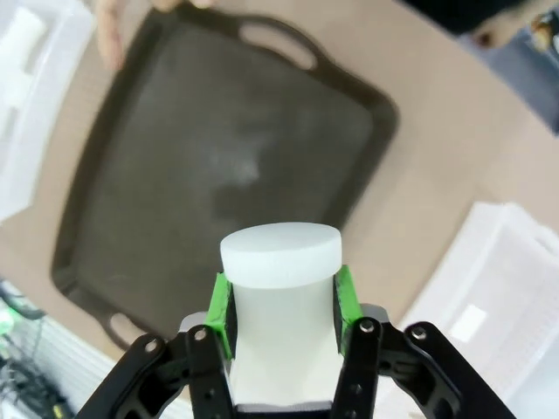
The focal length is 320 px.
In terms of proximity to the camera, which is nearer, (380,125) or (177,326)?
(380,125)

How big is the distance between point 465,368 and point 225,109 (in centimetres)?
30.3

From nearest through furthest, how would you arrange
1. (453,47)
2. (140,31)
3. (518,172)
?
(140,31) → (453,47) → (518,172)

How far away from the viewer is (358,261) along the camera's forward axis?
1.140ft

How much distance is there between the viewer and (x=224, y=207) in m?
0.332

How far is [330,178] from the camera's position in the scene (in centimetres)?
32.4

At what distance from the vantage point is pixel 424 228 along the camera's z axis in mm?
338

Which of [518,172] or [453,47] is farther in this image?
[518,172]

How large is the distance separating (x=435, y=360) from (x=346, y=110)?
0.905 feet

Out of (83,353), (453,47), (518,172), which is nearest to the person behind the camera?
(453,47)

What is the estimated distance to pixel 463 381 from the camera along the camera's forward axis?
71 millimetres

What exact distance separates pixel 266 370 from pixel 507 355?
0.457 metres

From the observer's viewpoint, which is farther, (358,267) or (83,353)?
(83,353)

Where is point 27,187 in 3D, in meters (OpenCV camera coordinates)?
(-0.319, -0.039, 0.309)

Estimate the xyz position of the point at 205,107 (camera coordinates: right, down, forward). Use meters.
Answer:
(-0.078, -0.114, 0.310)

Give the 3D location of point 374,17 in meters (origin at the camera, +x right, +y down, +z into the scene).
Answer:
(0.103, -0.221, 0.289)

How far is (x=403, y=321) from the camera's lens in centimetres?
36.3

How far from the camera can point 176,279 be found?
351mm

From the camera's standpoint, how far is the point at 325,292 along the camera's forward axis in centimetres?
12.6

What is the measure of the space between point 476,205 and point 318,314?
0.307 m

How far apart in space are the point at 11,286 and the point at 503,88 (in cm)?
96.4

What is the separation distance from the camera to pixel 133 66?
0.935ft

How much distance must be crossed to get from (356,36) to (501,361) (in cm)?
50.3
